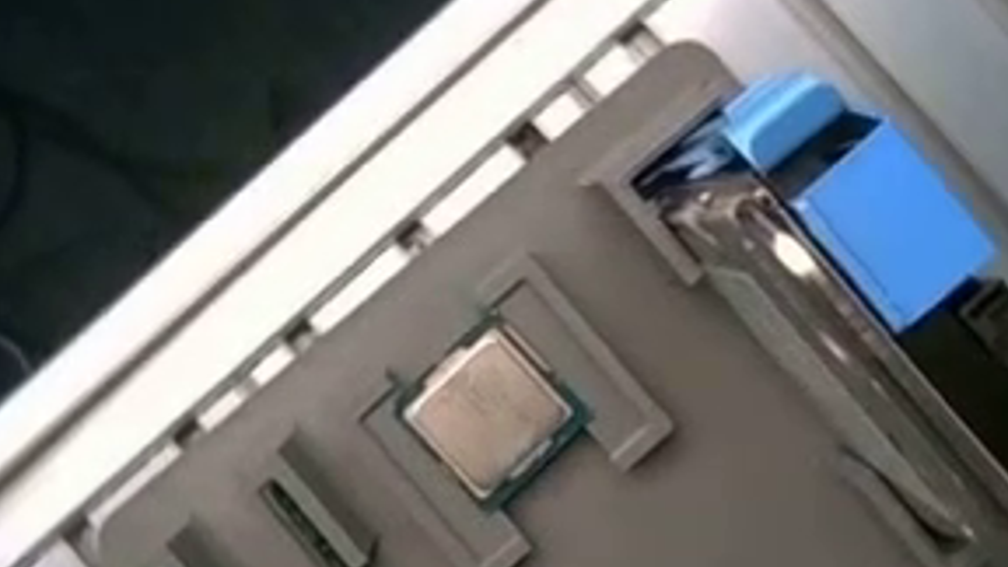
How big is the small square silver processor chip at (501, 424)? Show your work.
True span ≈ 3.4 cm
Opposite edges: (442, 362), (533, 458)
Span in pixels = sqrt((533 - 442)^2 + (458 - 362)^2) = 132 px
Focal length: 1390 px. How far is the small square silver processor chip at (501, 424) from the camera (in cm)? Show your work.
Depth = focal length * true span / span in pixels = 1390 * 3.4 / 132 = 35.8 cm
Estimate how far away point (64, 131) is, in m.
1.208
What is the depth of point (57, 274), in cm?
120.7
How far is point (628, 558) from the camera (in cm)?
35.9
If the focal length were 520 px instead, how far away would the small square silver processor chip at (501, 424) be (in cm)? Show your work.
Depth = focal length * true span / span in pixels = 520 * 3.4 / 132 = 13.4 cm
